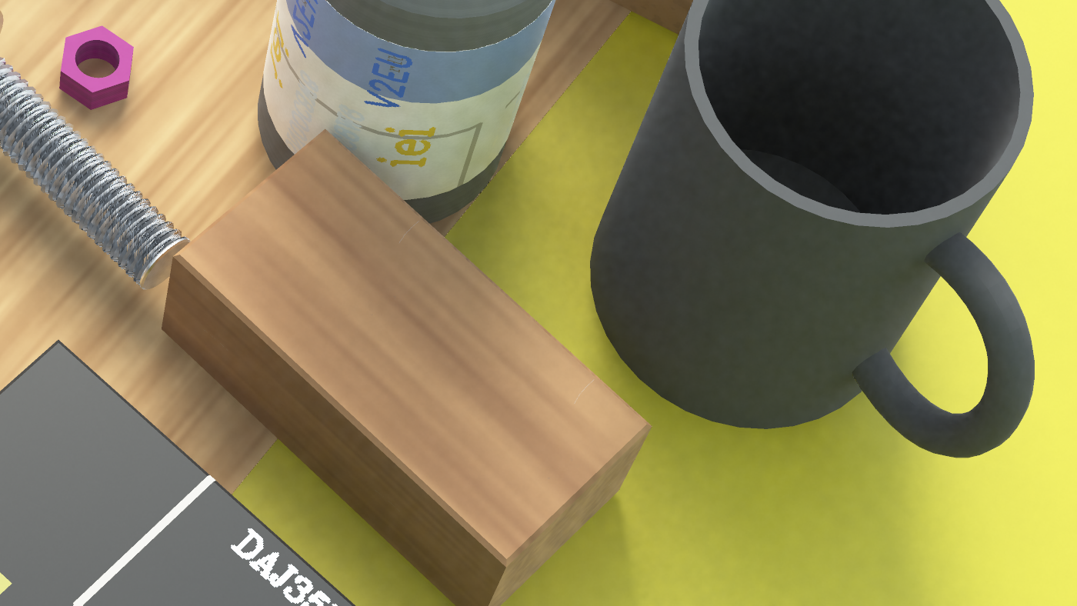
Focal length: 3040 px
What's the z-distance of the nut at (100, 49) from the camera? 72.0 centimeters.
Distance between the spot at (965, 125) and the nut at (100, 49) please 20.4 centimeters.
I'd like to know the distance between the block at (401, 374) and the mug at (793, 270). 8.8 centimeters.
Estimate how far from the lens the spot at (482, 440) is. 65.5 centimeters.
